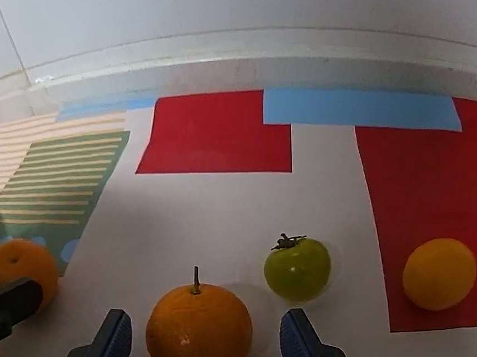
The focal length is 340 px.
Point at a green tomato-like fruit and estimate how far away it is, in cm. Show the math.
Position in the image: (297, 264)
Edges: (281, 297), (314, 239)
Size in pixels = sqrt((314 - 281)^2 + (297 - 239)^2) = 67 px
True size: about 2.8 cm
Distance = focal length * true size / size in pixels = 340 * 2.8 / 67 = 14.2 cm
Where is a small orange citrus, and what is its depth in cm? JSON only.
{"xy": [199, 333], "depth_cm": 11.2}
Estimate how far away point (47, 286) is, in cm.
15.7
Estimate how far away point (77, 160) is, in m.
0.252
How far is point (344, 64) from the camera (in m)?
0.225
